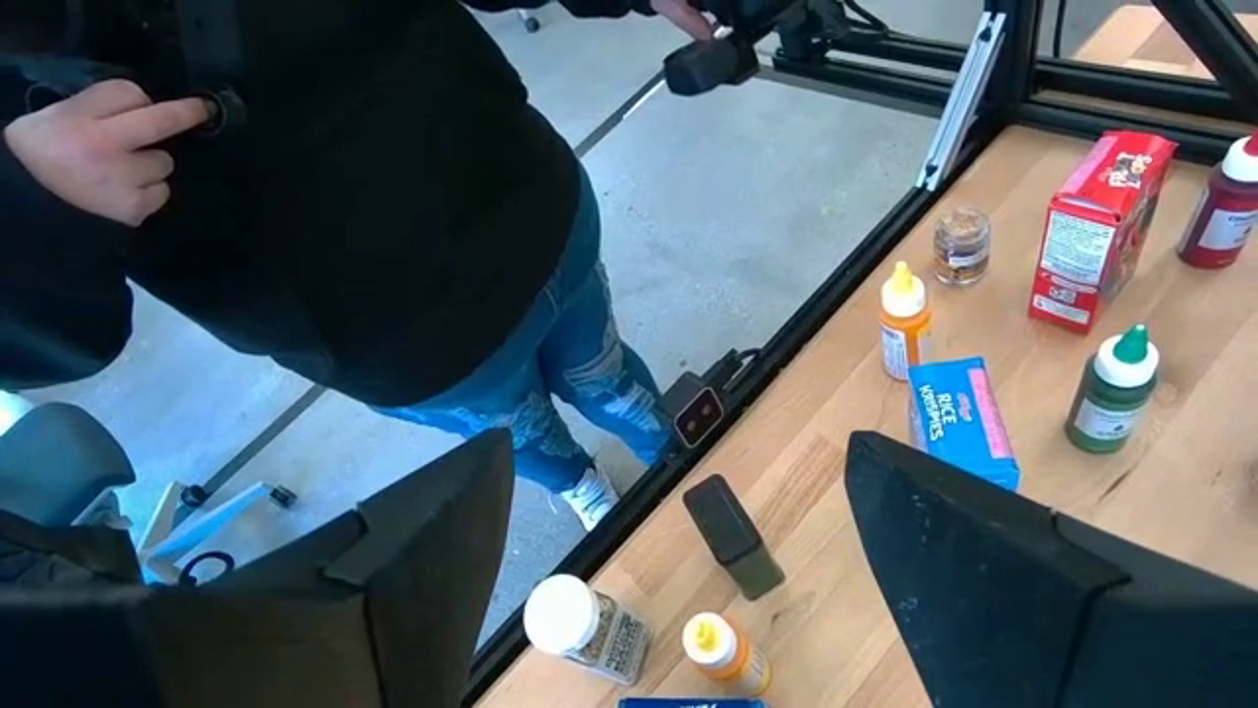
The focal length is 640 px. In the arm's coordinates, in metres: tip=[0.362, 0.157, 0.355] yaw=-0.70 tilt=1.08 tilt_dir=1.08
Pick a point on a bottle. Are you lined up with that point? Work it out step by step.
Bottle: at (1121, 372)
Going straight down, the gripper lands: below the picture
Offset right in the picture ≈ 0.182 m
Offset up in the picture ≈ 0.161 m
Picture right, in the arm's axes = (cos(yaw), sin(yaw)) = (cos(-0.70), sin(-0.70)) = (0.765, -0.644)
Picture up, in the arm's axes = (-sin(yaw), cos(yaw)) = (0.644, 0.765)
Move = offset right · picture right + offset up · picture up = 0.182 · (0.765, -0.644) + 0.161 · (0.644, 0.765) = (0.243, 0.006) m
Goal = tip + move = (0.362, 0.157) + (0.243, 0.006) = (0.605, 0.163) m
Distance to move = √(0.243² + 0.006²) = 0.243 m
Lined up (within 0.02 m)? 0.243 ≥ 0.02, so no
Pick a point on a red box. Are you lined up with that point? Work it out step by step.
Red box: at (1103, 205)
Going straight down, the gripper lands: below the picture
Offset right in the picture ≈ 0.207 m
Offset up in the picture ≈ 0.258 m
Picture right, in the arm's axes = (cos(yaw), sin(yaw)) = (cos(-0.70), sin(-0.70)) = (0.765, -0.644)
Picture up, in the arm's axes = (-sin(yaw), cos(yaw)) = (0.644, 0.765)
Move = offset right · picture right + offset up · picture up = 0.207 · (0.765, -0.644) + 0.258 · (0.644, 0.765) = (0.325, 0.064) m
Goal = tip + move = (0.362, 0.157) + (0.325, 0.064) = (0.687, 0.221) m
Distance to move = √(0.325² + 0.064²) = 0.331 m
Lined up (within 0.02 m)? 0.331 ≥ 0.02, so no
